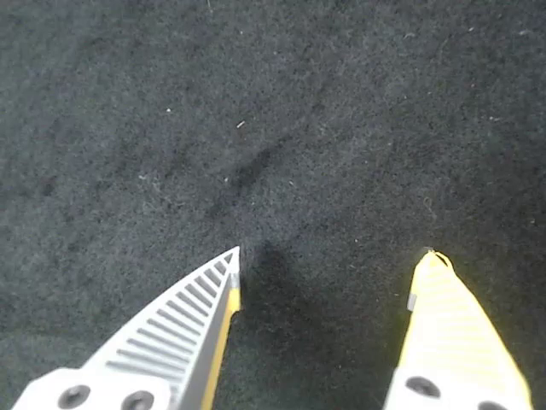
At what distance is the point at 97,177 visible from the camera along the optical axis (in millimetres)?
132

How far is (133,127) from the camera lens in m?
0.131

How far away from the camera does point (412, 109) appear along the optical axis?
0.410ft

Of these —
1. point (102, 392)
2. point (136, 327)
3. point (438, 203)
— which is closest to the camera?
point (102, 392)

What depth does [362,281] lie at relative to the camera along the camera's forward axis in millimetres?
125

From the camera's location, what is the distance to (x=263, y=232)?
12.7cm

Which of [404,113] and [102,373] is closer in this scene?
[102,373]

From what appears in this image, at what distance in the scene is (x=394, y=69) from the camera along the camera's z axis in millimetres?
126

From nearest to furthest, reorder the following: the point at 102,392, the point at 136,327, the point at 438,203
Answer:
1. the point at 102,392
2. the point at 136,327
3. the point at 438,203

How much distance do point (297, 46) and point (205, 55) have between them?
31mm

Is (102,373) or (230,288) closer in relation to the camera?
(102,373)

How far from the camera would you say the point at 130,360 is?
0.269 ft

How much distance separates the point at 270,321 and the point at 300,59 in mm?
86

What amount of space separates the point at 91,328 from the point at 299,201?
8.2 cm

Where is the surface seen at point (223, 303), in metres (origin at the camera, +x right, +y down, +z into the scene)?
(-0.011, 0.028, 0.104)

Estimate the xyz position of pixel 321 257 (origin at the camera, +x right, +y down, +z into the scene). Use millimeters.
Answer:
(19, 19, 126)

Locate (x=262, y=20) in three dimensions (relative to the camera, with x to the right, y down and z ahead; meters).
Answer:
(0.000, -0.059, 0.128)

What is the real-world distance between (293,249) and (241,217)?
0.020 m

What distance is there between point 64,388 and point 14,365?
0.272 ft

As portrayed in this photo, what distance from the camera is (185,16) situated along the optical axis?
0.427 ft

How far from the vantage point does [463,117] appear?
0.407 feet

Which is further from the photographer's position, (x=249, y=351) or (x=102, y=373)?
(x=249, y=351)

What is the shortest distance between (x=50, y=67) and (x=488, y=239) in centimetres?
15.5
